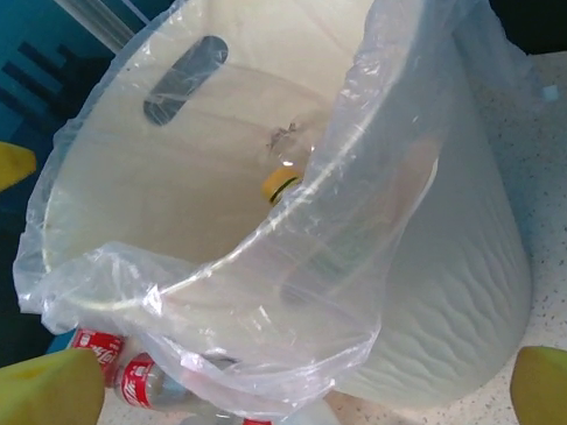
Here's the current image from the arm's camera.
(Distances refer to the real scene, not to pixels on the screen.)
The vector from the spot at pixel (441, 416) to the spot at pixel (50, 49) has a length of 790 mm.
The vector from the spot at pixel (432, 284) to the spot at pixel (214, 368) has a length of 118 mm.
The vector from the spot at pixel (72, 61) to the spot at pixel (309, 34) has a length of 604 mm.
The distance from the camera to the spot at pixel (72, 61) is 796 mm.
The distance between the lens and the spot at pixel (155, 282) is 179 mm.
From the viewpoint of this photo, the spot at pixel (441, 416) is 374 mm away.
